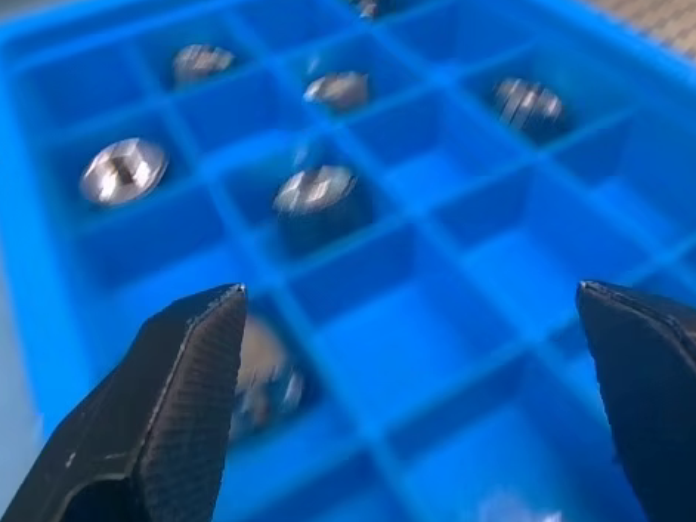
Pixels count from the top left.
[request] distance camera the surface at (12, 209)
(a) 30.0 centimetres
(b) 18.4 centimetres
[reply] b
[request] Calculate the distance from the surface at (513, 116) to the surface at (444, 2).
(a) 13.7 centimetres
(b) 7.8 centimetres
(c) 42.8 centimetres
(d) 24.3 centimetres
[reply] b
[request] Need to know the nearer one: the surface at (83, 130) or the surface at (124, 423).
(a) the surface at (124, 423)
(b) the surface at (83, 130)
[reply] a
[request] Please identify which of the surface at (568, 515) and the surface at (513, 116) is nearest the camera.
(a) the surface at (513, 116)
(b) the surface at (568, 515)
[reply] b
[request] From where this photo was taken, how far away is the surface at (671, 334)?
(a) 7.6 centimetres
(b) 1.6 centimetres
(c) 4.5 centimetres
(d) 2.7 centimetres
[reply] a
